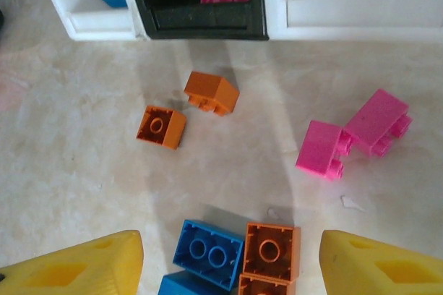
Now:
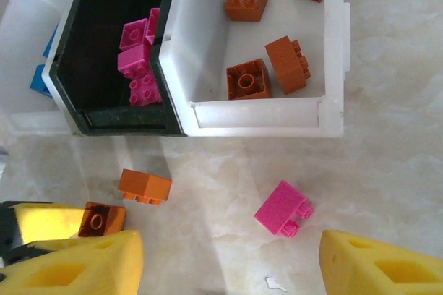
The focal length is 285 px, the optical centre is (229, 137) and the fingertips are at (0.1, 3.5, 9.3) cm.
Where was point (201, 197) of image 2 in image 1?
[273, 111]
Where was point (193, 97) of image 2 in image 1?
out of view
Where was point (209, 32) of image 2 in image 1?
out of view
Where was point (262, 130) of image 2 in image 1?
[365, 31]
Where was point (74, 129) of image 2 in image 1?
[139, 30]
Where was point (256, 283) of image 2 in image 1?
[330, 201]
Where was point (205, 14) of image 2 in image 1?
out of view
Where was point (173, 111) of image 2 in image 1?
[260, 6]
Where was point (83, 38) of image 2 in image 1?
out of view
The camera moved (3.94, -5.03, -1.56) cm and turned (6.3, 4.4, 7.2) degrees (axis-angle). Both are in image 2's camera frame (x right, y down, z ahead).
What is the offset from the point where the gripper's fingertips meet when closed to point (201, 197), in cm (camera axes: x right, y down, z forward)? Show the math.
Match in image 1: (273, 111)
Lens distortion: small
Corrected for the turn = (273, 111) rotated by (-6.3, -4.4, -7.2) degrees = (249, 139)
Parallax in y = 139 - 197 = -58 px
Pixels from centre = 139 - 137 = 2 px
Depth = (focal length · move down - pixels from centre · move ahead) / parallax = (285 · (-5.03) - 2 · (-1.56)) / (-58) = (-1433.55 - (-3.12)) / (-58) = -1430.43 / (-58) = 24.7 cm
Right of the camera = (x - centre x) · depth / focal length = (201 - 229) · 24.7 / 285 = -2.4 cm
Down from the camera = (y - centre y) · depth / focal length = (197 - 137) · 24.7 / 285 = 5.2 cm
From the fingertips = (right, down, depth) - fingertips = (-2.4, 5.2, 24.7) - (0.1, 3.5, 9.3) = (-2.5, 1.7, 15.4) cm
Is that point where the fingertips would close? no
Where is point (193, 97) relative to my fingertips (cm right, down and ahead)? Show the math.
Match in image 1: out of view, so can't triangulate
Depth by eye ≈ 22.2 cm
Right of the camera = (x - centre x) · depth / focal length = (193 - 229) · 22.2 / 285 = -2.8 cm
Down from the camera = (y - centre y) · depth / focal length = (97 - 137) · 22.2 / 285 = -3.1 cm
From the fingertips = (right, down, depth) - fingertips = (-2.8, -3.1, 22.2) - (0.1, 3.5, 9.3) = (-2.9, -6.6, 12.9) cm
Is that point where the fingertips would close? no
